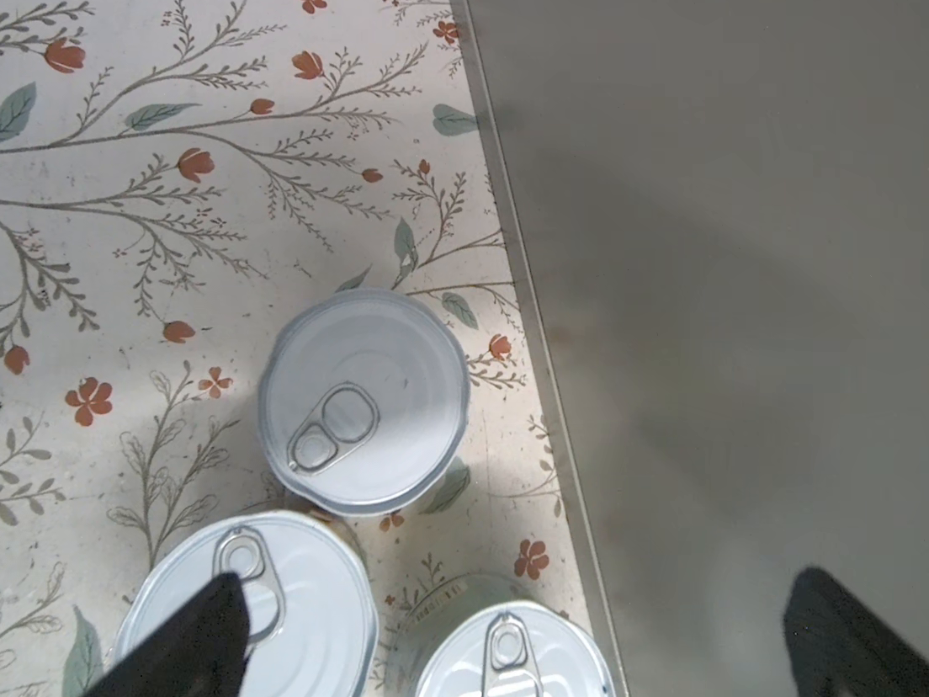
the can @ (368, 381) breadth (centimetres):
7.3
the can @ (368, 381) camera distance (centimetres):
20.7
